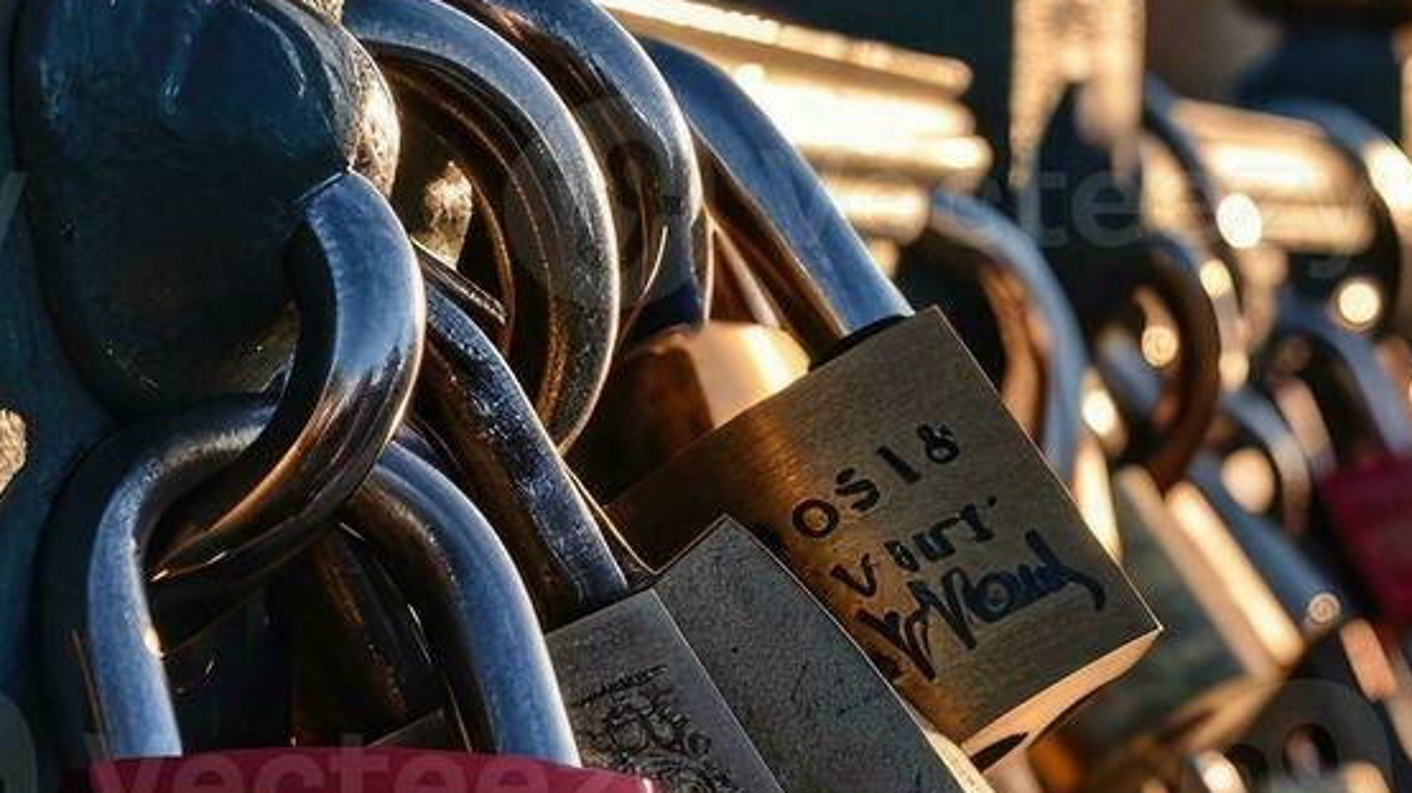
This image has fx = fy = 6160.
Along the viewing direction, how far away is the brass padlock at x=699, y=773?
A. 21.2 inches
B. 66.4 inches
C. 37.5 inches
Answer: A
